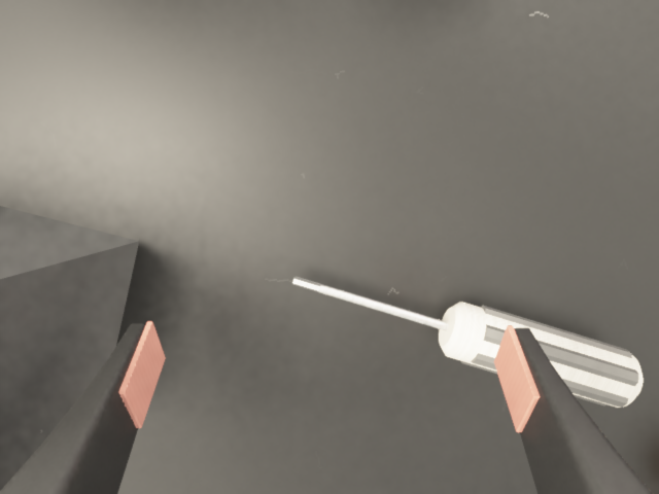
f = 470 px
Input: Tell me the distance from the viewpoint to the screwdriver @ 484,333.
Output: 16.2 centimetres.
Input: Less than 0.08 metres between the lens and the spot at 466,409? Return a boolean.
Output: False
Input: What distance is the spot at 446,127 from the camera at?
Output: 17.4 centimetres.
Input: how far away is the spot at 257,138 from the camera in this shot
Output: 17.3 centimetres.
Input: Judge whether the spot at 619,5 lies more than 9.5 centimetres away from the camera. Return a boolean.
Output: True
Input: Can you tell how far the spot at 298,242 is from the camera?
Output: 17.8 centimetres.
